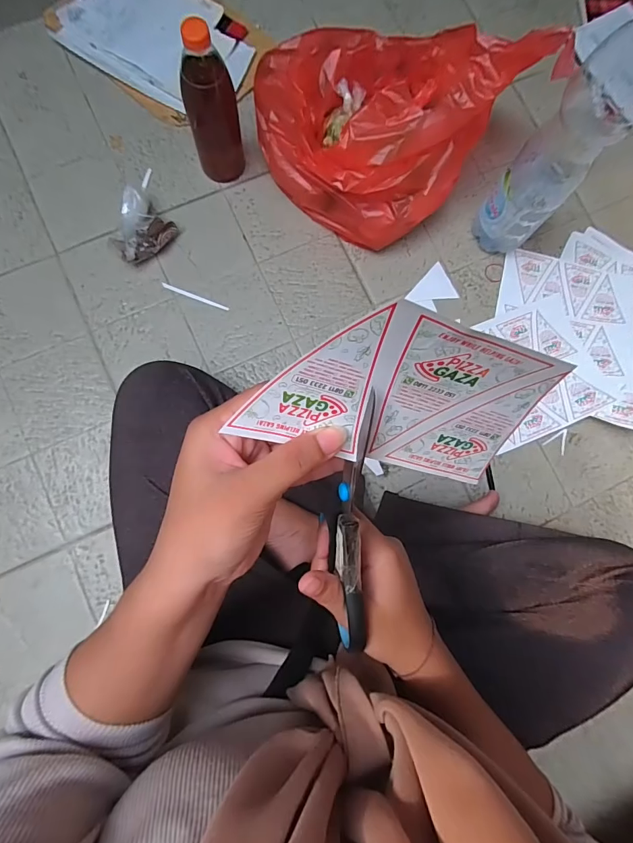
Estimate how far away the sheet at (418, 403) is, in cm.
17.6
